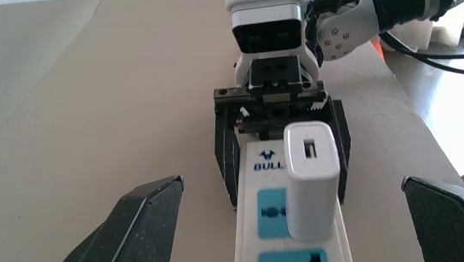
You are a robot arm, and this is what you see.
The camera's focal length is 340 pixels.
Give me the depth of the white charger near [311, 179]. I need it in centimeters.
13.3

length the white charger near [311, 179] please
I need it in centimeters.
5.4

will need to grip the white charger near [311, 179], how wide is it
I need it in centimeters.
2.0

